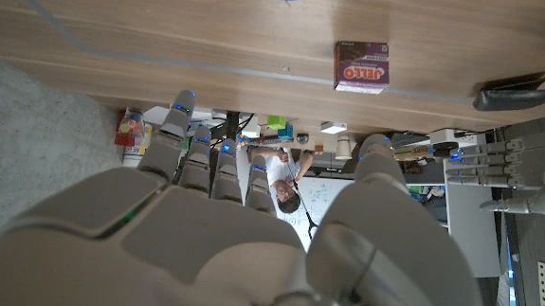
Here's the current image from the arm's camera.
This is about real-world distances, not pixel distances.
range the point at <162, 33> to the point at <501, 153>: 0.662 meters
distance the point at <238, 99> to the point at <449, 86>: 0.542 meters
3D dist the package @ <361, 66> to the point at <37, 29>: 0.580 meters
